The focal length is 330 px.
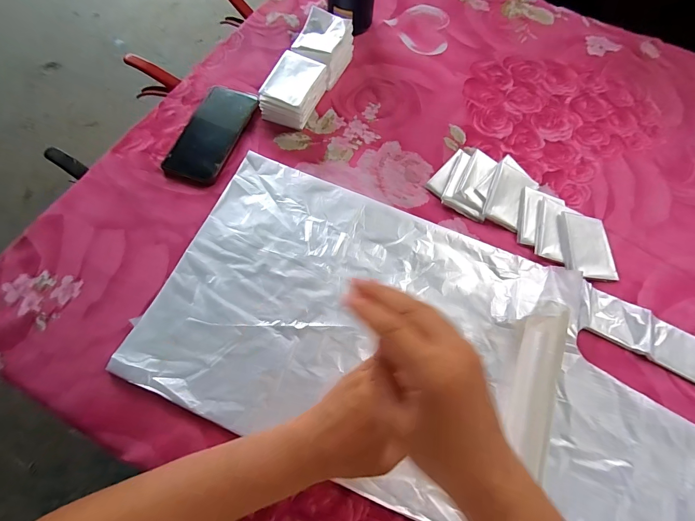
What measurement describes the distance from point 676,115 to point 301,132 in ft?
1.923

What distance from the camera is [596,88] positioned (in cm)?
54.5

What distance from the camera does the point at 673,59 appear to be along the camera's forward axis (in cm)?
56.9

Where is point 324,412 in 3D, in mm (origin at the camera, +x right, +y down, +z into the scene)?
(-19, 126, 278)

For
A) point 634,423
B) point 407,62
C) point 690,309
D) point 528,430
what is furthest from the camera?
point 407,62

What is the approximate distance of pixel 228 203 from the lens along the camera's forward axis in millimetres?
425

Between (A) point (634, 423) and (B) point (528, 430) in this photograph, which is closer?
(B) point (528, 430)

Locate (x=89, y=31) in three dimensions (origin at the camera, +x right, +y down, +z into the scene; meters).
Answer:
(-1.069, -0.946, 1.386)

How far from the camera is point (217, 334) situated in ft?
1.194

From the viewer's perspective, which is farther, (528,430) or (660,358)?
(660,358)

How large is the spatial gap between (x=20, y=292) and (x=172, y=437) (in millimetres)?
240

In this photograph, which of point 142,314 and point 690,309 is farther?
point 690,309

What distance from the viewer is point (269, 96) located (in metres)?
0.445

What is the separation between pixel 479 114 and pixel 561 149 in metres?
0.130

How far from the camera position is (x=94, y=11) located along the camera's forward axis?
140.6 cm

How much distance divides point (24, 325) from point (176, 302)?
16.2cm

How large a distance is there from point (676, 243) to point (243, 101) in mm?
624

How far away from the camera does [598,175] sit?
0.479 metres

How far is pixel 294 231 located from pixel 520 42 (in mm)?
517

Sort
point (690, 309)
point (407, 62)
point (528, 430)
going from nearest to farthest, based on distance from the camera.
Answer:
1. point (528, 430)
2. point (690, 309)
3. point (407, 62)

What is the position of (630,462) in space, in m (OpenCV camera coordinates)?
(0.287, 0.205, 0.339)

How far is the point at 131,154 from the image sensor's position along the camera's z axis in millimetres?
451

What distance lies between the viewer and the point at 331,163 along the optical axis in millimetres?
463
